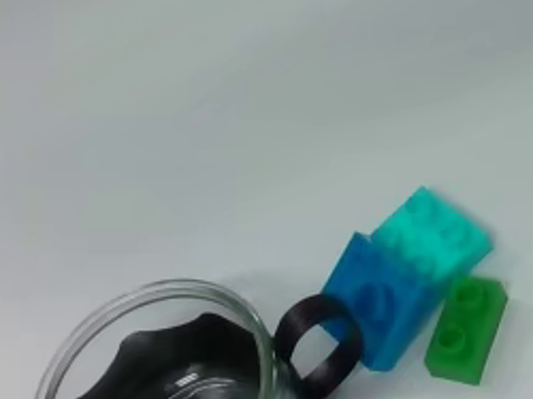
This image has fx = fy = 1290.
| depth reading for the teal block at (427, 235) (cm) | 41.2 |
| the teal block at (427, 235) physical width (cm) | 3.2 |
